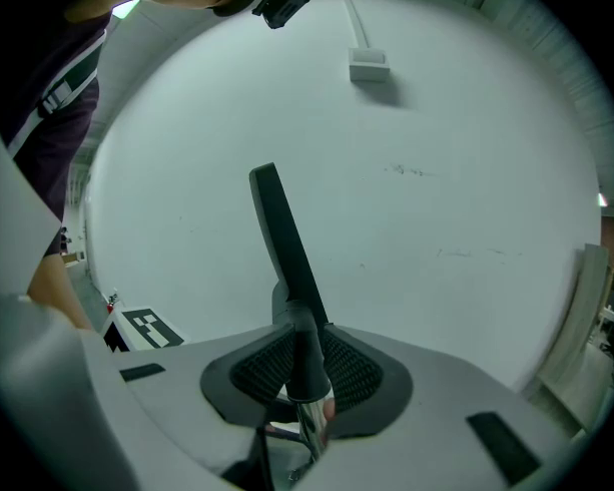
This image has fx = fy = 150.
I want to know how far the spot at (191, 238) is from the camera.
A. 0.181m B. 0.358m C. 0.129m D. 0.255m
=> B
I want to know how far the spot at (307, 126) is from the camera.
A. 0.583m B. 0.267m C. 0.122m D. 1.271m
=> B
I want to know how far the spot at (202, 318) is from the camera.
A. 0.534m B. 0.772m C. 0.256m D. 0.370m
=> D
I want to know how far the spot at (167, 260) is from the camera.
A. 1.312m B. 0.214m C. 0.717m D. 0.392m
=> D
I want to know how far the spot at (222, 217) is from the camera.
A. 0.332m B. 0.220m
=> A
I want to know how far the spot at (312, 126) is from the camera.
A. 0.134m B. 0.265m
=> B
